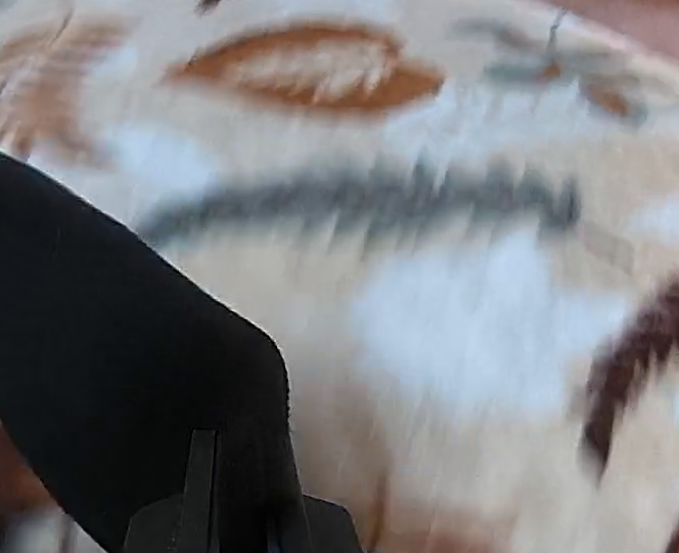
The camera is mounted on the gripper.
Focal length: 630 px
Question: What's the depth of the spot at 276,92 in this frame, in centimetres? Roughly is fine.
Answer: 35 centimetres

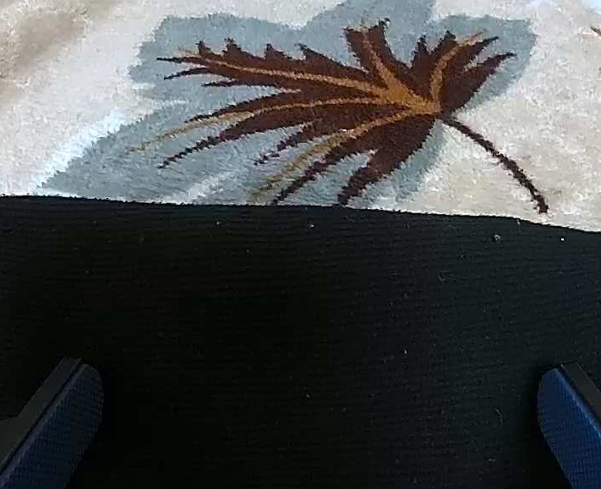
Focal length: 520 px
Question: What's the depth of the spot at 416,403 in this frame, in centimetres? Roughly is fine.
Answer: 10 centimetres

